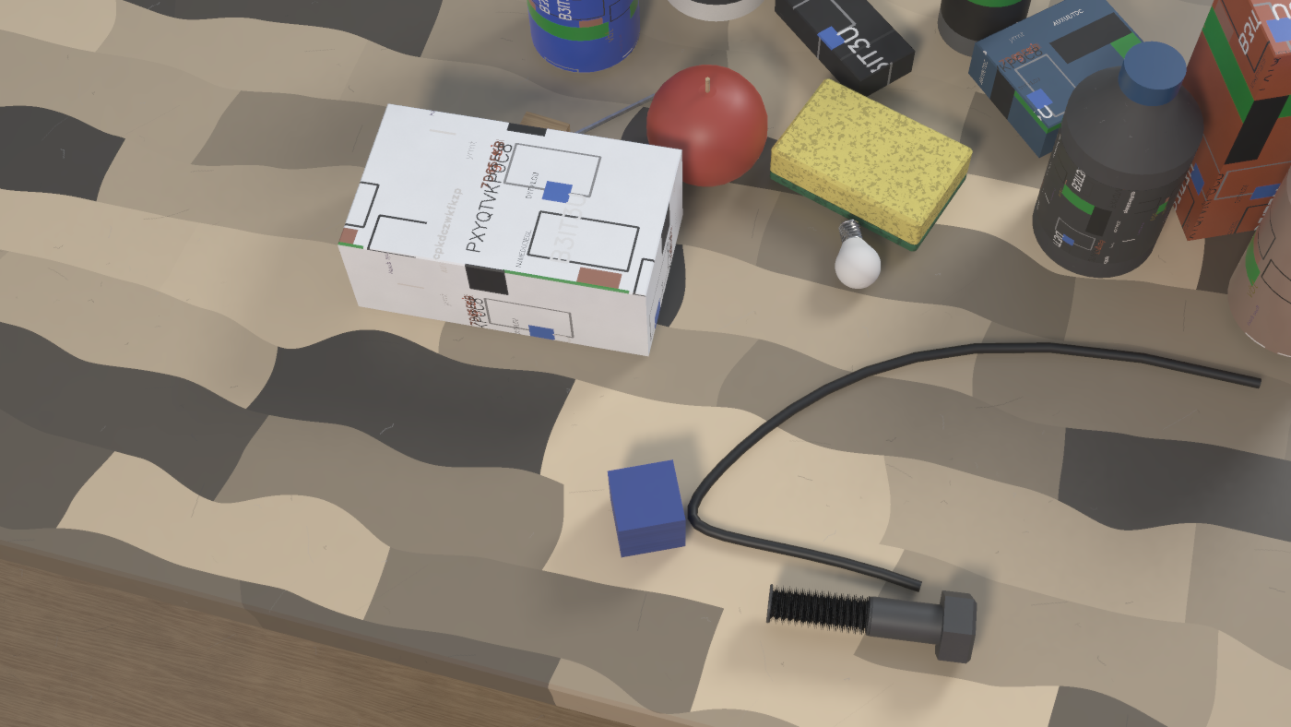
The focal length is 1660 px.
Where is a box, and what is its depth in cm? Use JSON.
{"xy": [515, 228], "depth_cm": 86.5}
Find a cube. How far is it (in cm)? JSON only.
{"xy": [647, 508], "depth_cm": 82.0}
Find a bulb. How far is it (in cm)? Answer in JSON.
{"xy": [856, 257], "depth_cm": 89.8}
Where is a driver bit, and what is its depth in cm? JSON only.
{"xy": [615, 114], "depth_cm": 97.6}
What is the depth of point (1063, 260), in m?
0.92
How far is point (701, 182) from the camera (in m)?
0.93
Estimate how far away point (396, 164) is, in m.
0.89
